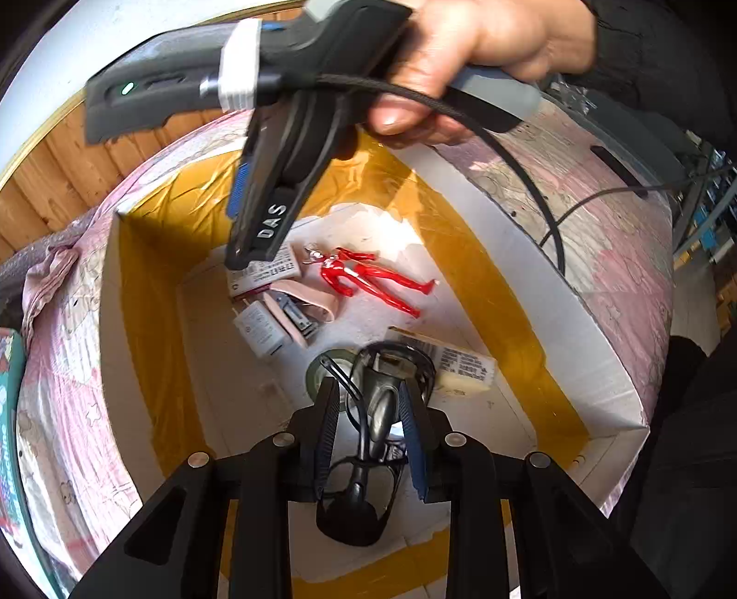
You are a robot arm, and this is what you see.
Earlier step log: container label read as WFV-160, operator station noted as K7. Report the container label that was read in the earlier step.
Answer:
WFV-160
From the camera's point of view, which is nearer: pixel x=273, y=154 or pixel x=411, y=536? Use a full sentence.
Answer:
Between pixel x=273, y=154 and pixel x=411, y=536, the one that comes first in depth is pixel x=273, y=154.
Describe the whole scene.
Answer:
An open white box lined with brown tape sits on pink patterned fabric and holds a red figure, small cartons, a dark cable and other small items. Black gripper jaws reach in from the bottom of the view, while a hand holds another dark device marked DAS over the box. Wood paneling is visible at the upper left.
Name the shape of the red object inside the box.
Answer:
A human figure
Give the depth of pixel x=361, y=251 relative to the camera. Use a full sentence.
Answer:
Relative to the camera, pixel x=361, y=251 sits at a depth of 27.2 cm.
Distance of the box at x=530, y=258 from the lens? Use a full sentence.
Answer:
The distance between the lens and the box at x=530, y=258 is 13.2 cm.
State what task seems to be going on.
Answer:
Someone appears to be using hand-held grippers to pick up or sort small items in an open box.
